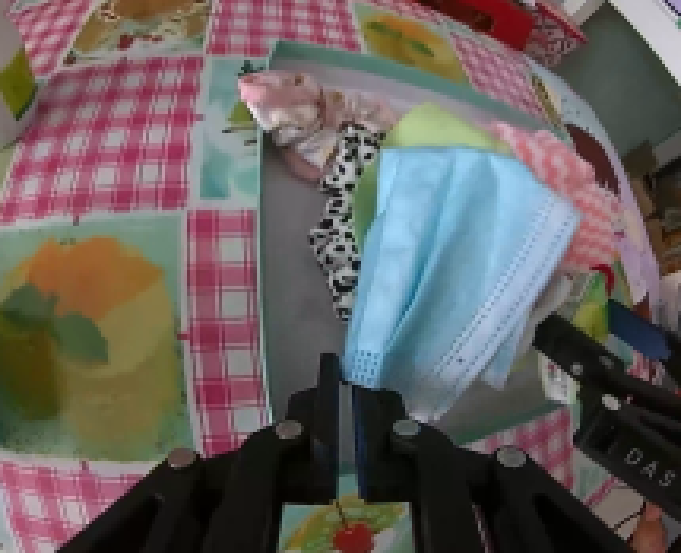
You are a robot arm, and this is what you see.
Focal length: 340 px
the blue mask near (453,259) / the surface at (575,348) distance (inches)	2.8
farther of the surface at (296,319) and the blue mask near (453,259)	surface at (296,319)
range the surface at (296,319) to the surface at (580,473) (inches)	10.2
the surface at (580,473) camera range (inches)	7.5
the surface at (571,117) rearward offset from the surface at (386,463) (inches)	11.3
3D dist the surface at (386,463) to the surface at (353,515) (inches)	4.0
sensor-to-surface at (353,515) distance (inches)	5.4
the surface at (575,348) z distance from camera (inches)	4.5
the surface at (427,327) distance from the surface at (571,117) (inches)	17.8
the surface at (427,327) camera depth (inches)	4.2
